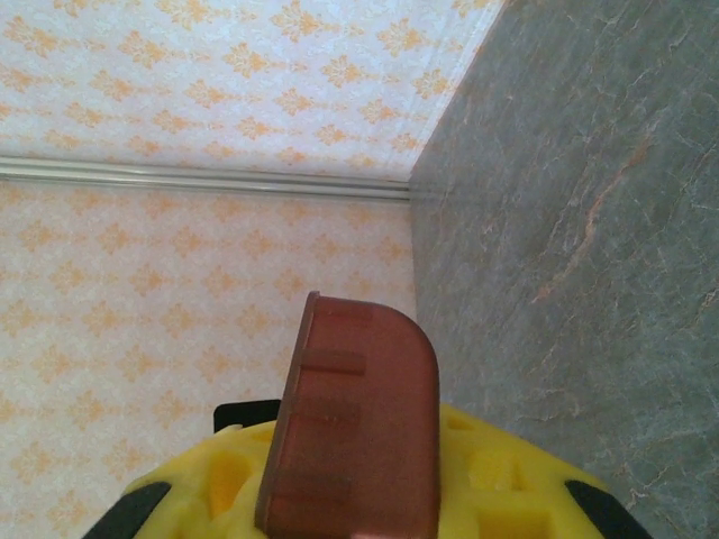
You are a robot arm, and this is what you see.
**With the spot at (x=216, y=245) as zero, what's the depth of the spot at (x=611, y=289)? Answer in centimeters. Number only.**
-48.9

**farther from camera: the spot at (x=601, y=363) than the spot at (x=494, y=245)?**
Nope

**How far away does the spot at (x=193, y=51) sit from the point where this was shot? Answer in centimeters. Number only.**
54.3

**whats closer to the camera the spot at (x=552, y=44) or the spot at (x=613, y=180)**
spot at (x=613, y=180)

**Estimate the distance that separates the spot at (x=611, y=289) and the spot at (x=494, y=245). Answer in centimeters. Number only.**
18.2

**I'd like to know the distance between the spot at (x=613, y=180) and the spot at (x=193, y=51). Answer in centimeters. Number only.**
50.0

